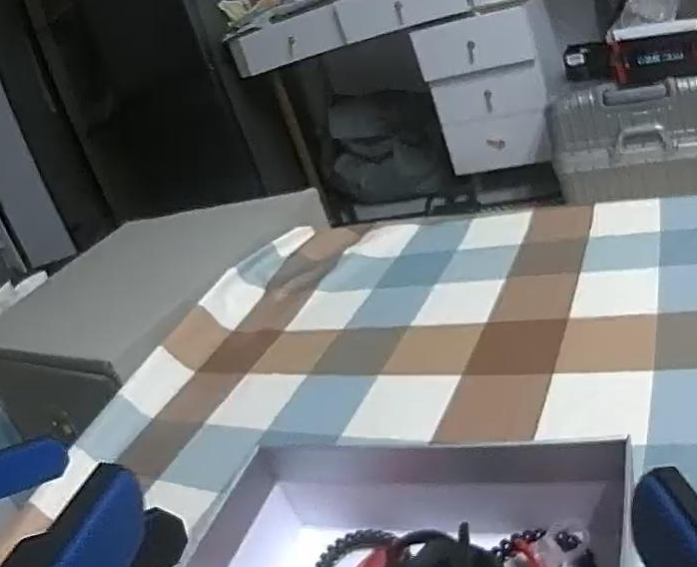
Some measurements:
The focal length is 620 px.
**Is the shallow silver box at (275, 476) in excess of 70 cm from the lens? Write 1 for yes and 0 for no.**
0

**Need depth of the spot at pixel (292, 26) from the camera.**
About 179.0 cm.

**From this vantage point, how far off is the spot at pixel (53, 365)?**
Its depth is about 58.9 cm.

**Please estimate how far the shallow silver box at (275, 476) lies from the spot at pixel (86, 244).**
Best guess: 285.4 cm.

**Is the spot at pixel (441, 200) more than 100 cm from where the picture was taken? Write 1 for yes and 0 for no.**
1

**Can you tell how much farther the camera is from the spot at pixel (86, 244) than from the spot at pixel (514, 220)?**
Approximately 226.5 cm.

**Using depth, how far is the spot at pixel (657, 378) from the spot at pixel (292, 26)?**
Roughly 172.7 cm in a straight line.

